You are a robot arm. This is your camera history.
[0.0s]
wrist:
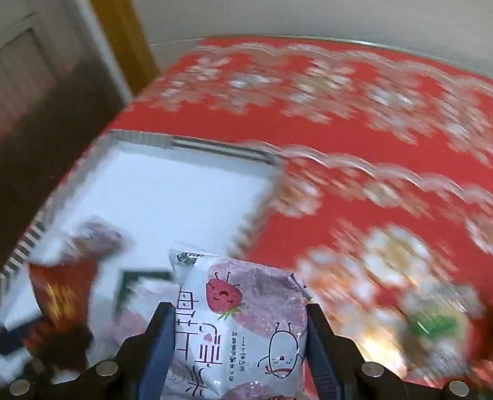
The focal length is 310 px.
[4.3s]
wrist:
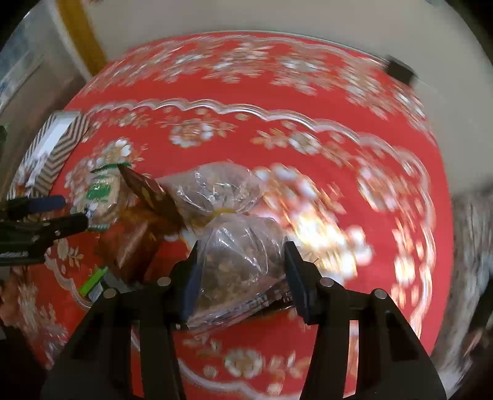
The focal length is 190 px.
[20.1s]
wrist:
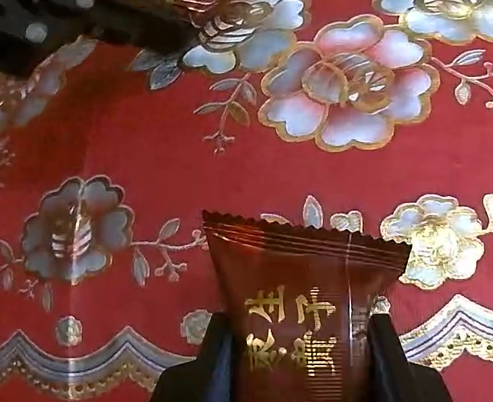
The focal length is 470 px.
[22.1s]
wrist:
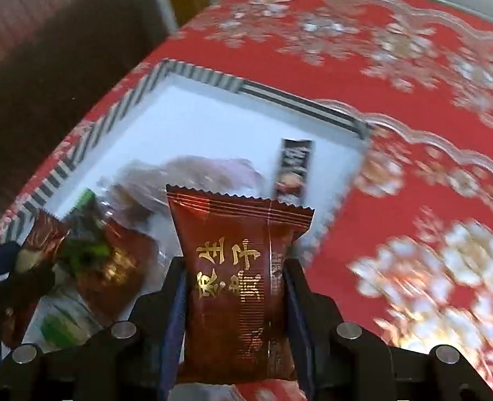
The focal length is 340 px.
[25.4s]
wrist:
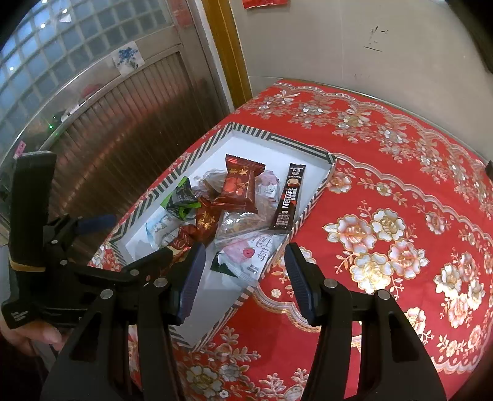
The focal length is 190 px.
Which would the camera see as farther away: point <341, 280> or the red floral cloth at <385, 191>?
the red floral cloth at <385, 191>
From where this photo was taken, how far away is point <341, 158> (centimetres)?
approx. 30.1cm
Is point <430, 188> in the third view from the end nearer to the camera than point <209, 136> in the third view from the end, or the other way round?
point <430, 188> in the third view from the end
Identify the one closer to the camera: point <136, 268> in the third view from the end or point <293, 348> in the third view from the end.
point <293, 348> in the third view from the end
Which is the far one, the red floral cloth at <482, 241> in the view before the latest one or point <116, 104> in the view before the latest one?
point <116, 104> in the view before the latest one
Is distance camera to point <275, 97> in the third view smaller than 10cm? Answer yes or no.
no
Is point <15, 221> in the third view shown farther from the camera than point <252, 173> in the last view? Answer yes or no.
no
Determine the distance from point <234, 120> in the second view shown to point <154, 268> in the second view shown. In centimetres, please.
approx. 16.3cm
